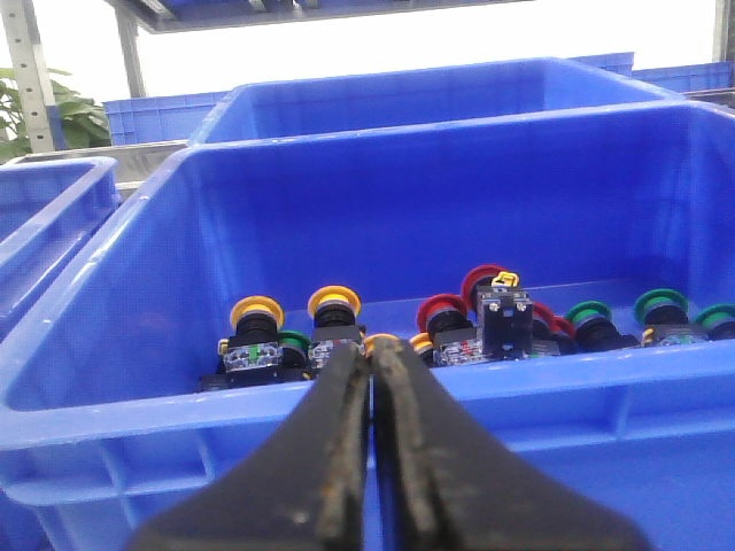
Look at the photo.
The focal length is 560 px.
Check if the spot at pixel (31,487) is closer to camera than the spot at pixel (52,293). Answer: Yes
Assess if the spot at pixel (280,150) is at a larger distance from the camera than the spot at pixel (97,241). Answer: Yes
Distance of the spot at pixel (566,192) from the lens? Answer: About 48.1cm
Not the pixel distance, the real one: how far is the spot at pixel (280,150) from the spot at pixel (52,293)? Answer: About 23.5cm
What depth does the camera see the spot at pixel (674,452) at? Answer: About 19.3cm
What distance separates the spot at pixel (169,377) from the spot at pixel (674,452)? Answer: About 27.3cm
Given 60cm, is the spot at pixel (169,377) nearer the camera than that? Answer: Yes
I'd like to know the distance between the spot at pixel (31,487) and the spot at pixel (97,241). Answer: About 14.7cm
